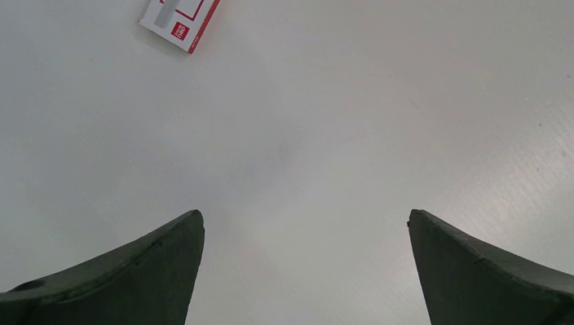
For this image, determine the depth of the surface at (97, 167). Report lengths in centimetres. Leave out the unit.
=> 27.8
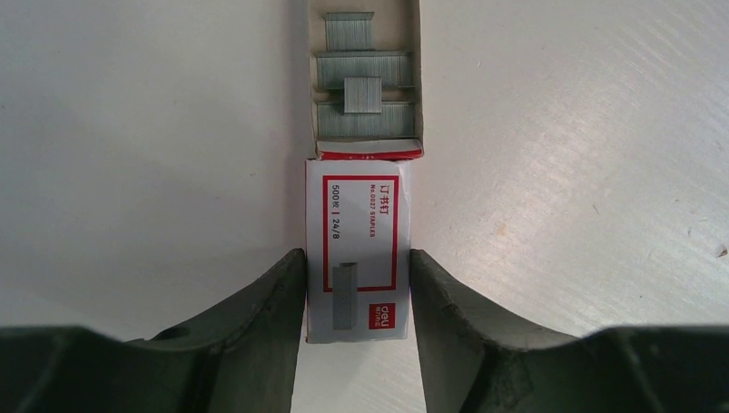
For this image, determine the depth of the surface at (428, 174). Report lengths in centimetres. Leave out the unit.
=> 15.2
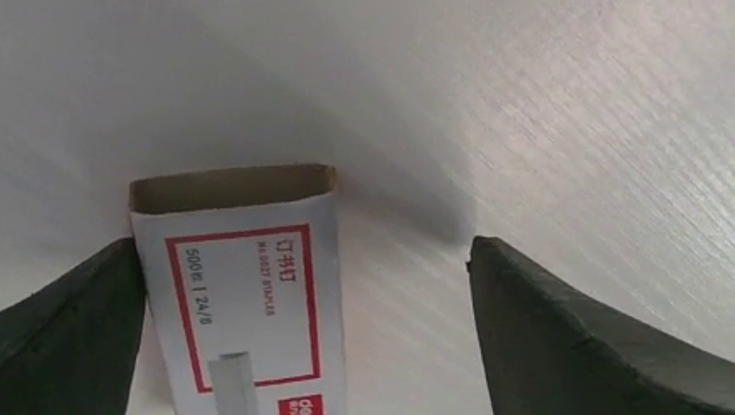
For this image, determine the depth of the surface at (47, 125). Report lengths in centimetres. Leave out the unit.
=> 13.0
